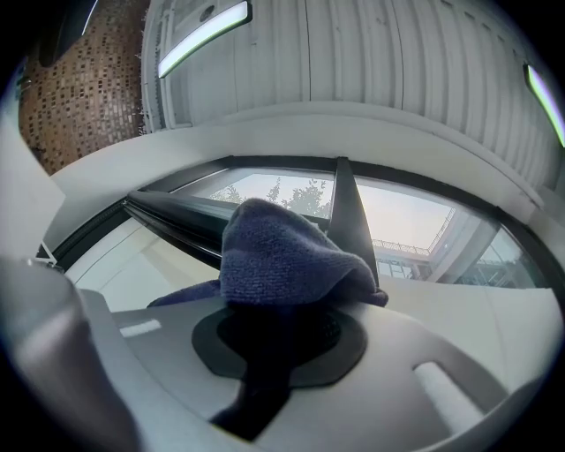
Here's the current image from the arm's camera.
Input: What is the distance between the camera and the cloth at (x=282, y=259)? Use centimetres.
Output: Roughly 7.3 centimetres
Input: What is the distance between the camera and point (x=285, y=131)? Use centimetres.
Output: Roughly 85.1 centimetres
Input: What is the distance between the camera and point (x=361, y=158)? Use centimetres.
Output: Roughly 76.4 centimetres
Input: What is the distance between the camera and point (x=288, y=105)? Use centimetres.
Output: Roughly 79.9 centimetres
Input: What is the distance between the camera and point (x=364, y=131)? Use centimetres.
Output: Roughly 67.2 centimetres
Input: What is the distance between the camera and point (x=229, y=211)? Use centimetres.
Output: Roughly 21.0 centimetres
